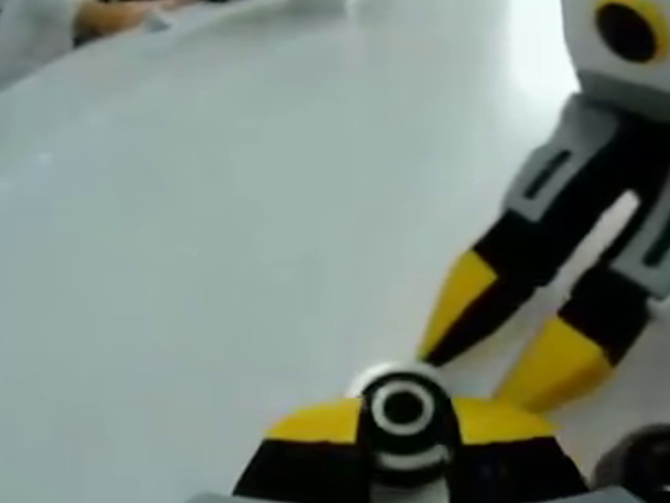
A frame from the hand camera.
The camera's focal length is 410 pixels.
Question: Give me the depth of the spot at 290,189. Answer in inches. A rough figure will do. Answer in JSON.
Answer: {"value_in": 10}

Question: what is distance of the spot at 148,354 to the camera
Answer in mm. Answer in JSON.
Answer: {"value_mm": 174}

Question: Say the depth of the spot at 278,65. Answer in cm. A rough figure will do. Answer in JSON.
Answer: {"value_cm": 45}

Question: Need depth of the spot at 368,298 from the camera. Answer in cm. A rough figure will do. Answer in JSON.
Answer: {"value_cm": 19}

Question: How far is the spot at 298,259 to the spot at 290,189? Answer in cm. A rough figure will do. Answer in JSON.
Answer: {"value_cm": 6}

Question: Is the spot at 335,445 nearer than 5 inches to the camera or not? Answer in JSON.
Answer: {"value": true}

